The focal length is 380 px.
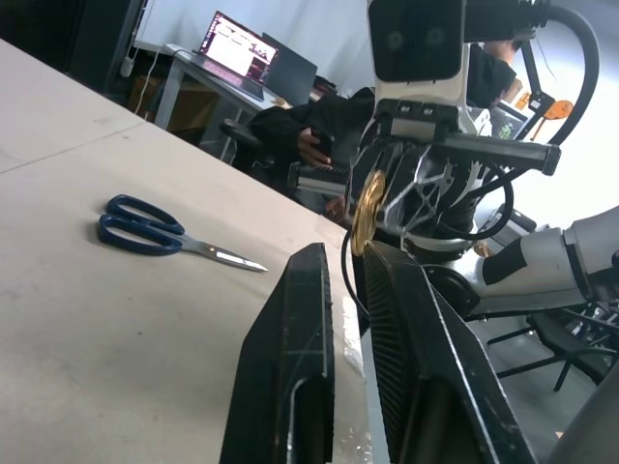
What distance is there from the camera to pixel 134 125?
57.0 cm

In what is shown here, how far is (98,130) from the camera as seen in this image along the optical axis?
0.49 metres

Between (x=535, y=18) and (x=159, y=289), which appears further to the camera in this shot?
(x=159, y=289)

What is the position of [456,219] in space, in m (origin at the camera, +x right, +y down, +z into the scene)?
(0.118, -0.012, 0.310)

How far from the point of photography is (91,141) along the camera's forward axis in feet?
1.51

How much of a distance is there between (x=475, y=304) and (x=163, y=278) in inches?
10.76

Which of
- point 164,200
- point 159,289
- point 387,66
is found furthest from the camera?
point 164,200

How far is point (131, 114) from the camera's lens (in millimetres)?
591

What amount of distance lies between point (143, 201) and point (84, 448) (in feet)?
0.84

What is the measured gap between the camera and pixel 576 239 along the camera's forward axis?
30.0 cm

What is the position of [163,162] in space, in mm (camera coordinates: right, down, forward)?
(-197, -96, 514)

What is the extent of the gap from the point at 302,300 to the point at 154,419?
206 mm

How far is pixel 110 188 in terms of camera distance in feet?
1.31

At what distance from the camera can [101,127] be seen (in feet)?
1.66

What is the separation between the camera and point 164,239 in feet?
1.21

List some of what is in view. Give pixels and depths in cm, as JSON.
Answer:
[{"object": "scissors", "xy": [145, 224], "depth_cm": 37.0}]

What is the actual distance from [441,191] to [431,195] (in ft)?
0.04
